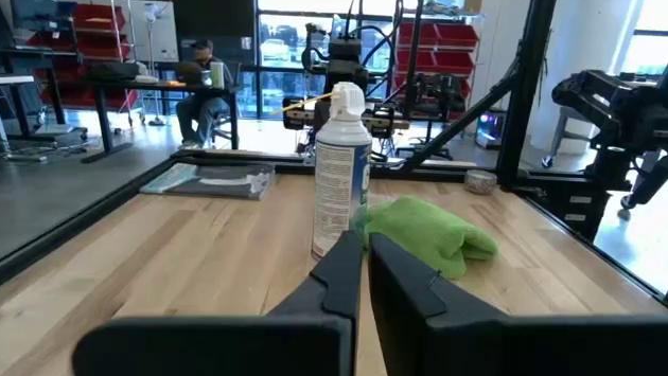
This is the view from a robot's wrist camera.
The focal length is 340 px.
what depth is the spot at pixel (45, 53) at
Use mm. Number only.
3600
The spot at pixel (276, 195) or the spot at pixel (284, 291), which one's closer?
spot at pixel (284, 291)
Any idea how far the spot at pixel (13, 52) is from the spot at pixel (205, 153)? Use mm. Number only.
4154
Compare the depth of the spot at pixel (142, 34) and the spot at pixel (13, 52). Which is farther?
spot at pixel (142, 34)
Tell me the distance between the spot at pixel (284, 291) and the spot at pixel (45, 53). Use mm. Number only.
4657
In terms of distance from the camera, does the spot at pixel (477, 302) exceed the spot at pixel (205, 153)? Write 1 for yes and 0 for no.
0
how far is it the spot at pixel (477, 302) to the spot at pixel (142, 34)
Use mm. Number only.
5204
